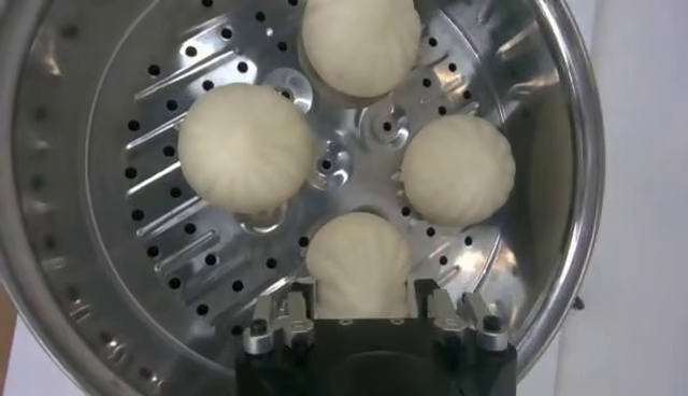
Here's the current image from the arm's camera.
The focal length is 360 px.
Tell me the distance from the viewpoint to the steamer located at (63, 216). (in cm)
roughly 18.1 cm
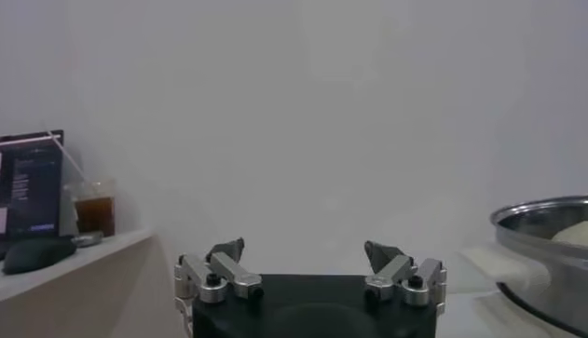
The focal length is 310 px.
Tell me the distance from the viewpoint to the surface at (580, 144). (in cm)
roughly 62.1 cm
